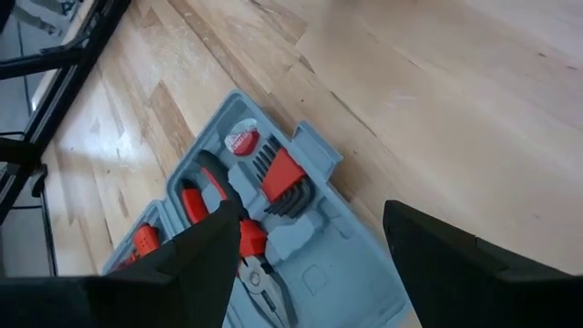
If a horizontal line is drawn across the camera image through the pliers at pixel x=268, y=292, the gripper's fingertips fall above it.
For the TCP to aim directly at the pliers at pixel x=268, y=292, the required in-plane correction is 3 cm left and 9 cm down.
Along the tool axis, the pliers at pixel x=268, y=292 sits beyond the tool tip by 6 cm.
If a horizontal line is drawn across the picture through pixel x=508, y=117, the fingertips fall below it.
